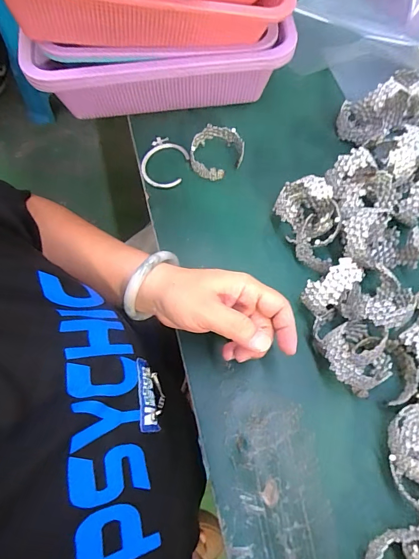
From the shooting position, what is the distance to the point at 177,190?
43.4 cm

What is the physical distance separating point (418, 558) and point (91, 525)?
0.240m

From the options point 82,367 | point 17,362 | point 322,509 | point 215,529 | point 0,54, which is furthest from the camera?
point 0,54

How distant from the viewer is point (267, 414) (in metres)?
0.343

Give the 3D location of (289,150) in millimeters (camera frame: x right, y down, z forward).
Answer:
(100, -163, 460)

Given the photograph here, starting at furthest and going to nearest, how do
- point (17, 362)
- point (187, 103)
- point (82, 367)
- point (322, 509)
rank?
1. point (187, 103)
2. point (322, 509)
3. point (82, 367)
4. point (17, 362)

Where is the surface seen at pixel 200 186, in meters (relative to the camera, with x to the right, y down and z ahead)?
(-0.011, -0.112, 0.441)

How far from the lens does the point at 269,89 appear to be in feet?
1.630

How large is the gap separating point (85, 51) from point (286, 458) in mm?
455

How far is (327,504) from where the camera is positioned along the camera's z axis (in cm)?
31.6

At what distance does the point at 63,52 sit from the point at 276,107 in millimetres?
266

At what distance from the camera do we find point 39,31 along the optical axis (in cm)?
36.4

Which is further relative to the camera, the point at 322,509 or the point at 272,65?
the point at 272,65

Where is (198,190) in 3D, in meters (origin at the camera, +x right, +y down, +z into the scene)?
(-0.013, -0.107, 0.438)

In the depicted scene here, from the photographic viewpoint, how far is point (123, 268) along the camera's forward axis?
1.075 ft

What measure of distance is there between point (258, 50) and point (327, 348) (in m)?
0.319

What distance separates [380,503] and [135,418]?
0.755ft

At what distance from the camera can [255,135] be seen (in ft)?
1.524

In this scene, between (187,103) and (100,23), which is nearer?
(100,23)

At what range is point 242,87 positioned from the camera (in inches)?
17.14

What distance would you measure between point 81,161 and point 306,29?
104.6 cm

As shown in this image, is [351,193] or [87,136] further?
[87,136]

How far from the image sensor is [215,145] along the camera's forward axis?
45.7cm
